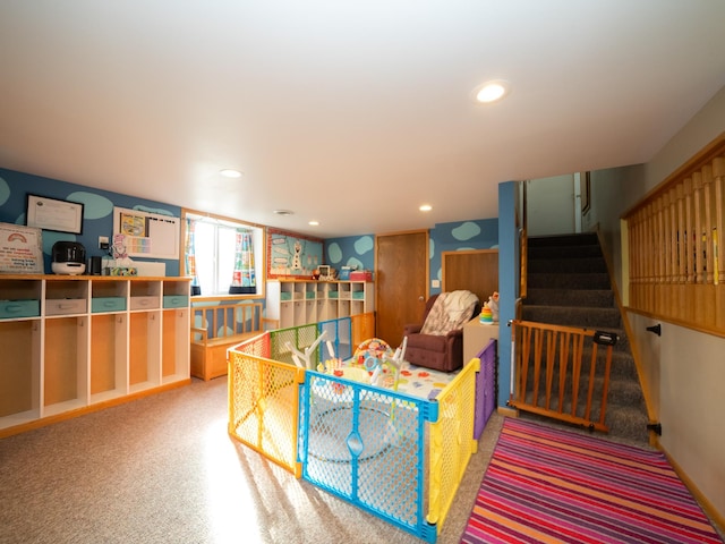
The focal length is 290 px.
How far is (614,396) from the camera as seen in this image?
8.31 feet

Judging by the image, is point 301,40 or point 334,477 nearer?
point 301,40

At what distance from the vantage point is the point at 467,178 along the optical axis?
108 inches

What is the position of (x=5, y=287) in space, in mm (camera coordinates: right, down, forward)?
(-3018, 129, 2475)

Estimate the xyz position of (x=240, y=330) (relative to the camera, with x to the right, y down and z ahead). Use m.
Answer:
(-1.86, 0.89, 4.48)

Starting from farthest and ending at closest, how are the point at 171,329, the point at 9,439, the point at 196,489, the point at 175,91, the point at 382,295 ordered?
the point at 382,295, the point at 171,329, the point at 9,439, the point at 196,489, the point at 175,91

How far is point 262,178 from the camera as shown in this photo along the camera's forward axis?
106 inches

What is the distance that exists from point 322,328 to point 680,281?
3.56 m

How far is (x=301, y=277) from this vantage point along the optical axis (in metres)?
5.59

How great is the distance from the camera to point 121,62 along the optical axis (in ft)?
4.09

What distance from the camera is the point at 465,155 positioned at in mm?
2207

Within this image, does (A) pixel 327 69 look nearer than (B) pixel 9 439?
Yes

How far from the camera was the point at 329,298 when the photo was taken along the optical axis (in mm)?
5676

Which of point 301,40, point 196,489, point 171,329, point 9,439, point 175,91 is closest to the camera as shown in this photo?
point 301,40

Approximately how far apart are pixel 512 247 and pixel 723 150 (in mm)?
1361

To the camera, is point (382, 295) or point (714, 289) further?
point (382, 295)

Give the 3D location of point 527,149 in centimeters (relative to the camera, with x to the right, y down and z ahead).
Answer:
(117, -87, 208)

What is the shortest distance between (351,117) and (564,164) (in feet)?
6.08

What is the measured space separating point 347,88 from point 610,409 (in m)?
3.12

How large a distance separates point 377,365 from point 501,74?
201cm

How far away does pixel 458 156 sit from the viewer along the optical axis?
2.23 metres

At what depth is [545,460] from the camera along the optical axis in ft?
6.63

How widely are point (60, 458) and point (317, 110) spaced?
2922 millimetres
